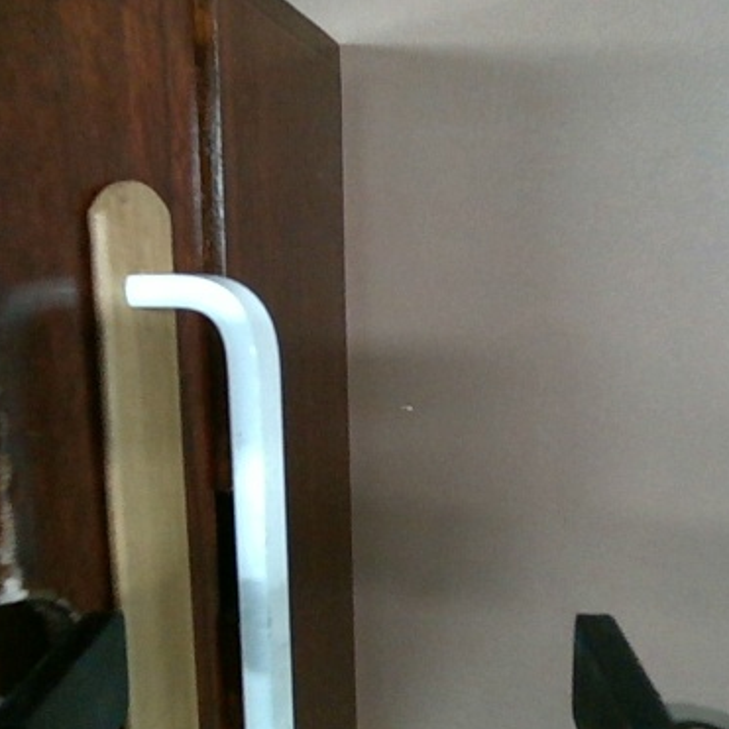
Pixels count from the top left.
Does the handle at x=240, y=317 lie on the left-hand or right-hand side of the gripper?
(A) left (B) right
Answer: A
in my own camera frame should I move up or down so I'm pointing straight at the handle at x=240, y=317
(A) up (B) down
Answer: A
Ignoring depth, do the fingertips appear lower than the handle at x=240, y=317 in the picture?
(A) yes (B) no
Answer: A
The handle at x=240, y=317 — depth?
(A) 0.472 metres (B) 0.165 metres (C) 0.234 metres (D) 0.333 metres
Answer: B
